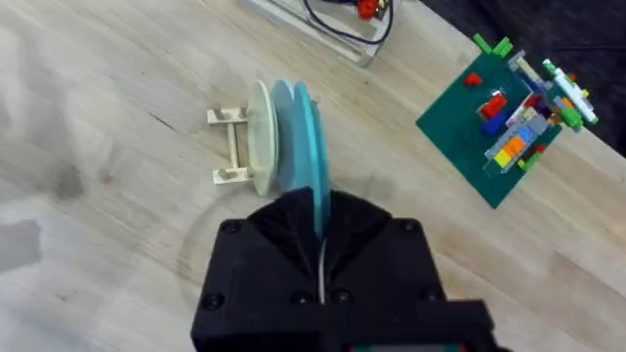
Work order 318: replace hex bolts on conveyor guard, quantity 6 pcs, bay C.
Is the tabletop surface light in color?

Yes, it is light.

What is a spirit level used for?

A spirit level is used to check whether a surface is perfectly horizontal or vertical.

How far from the camera would you say the spot at pixel [572, 175] is? In metres, please. A rough figure will do. Return JSON.

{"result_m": 0.51}

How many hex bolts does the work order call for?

6 pcs

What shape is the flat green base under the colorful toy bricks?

The green base has a square or rectangular shape.

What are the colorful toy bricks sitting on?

The toy bricks are on a flat green base.

